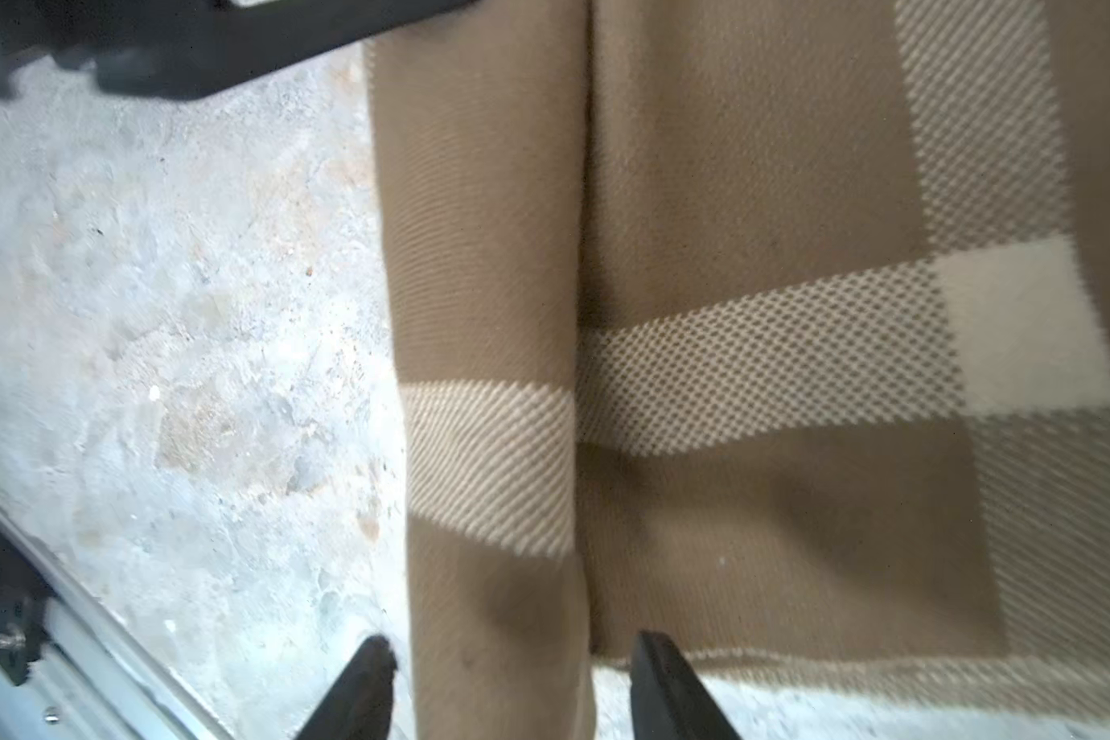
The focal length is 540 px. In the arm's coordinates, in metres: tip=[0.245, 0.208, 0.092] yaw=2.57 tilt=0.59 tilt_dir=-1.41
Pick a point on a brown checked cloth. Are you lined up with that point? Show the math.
Brown checked cloth: at (844, 154)
Spot straight below the gripper: (614, 525)
Gap right in the picture ≈ 0.054 m
Gap up in the picture ≈ 0.092 m
Picture right, in the arm's axes = (cos(yaw), sin(yaw)) = (cos(2.57), sin(2.57)) = (-0.841, 0.541)
Picture up, in the arm's axes = (-sin(yaw), cos(yaw)) = (-0.541, -0.841)
Move = gap right × picture right + gap up × picture up = 0.054 × (-0.841, 0.541) + 0.092 × (-0.541, -0.841) = (-0.095, -0.048) m
Target = tip + move = (0.245, 0.208) + (-0.095, -0.048) = (0.150, 0.160) m
Length of the move = √((-0.095)² + (-0.048)²) = 0.106 m
Lined up (within 0.02 m)? 0.106 ≥ 0.02, so no
